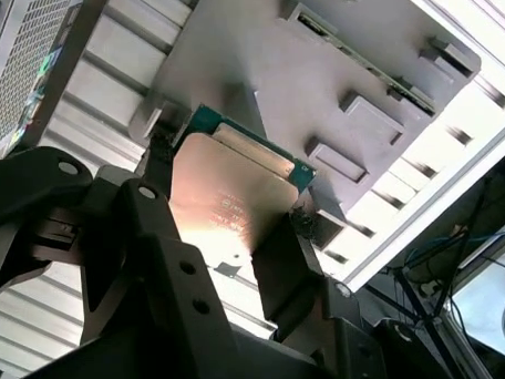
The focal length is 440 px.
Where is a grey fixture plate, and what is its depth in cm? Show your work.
Position in the image: (241, 39)
Edge pixels: (190, 18), (411, 142)
Size in the image = √((411 - 190)² + (142 - 18)²) = 253 px
Real size ≈ 21.6 cm
Distance = focal length · real size / size in the image = 440 · 21.6 / 253 = 37.6 cm
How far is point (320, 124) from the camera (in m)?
0.377
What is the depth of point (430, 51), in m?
0.335
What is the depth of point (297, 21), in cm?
31.4
